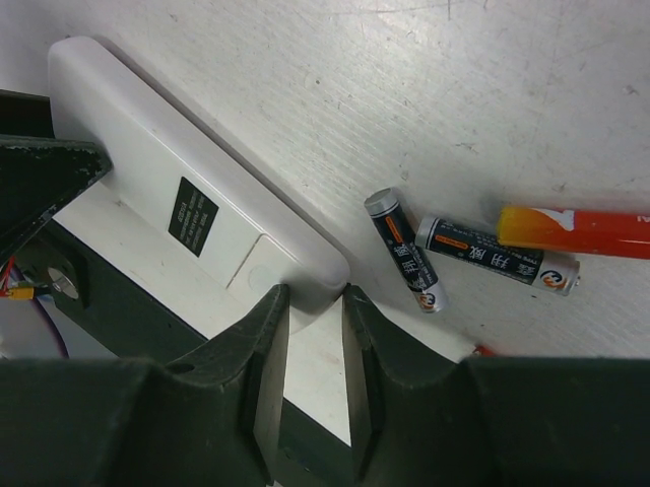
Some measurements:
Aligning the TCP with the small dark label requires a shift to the left.
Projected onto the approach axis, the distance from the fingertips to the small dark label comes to 2 centimetres.
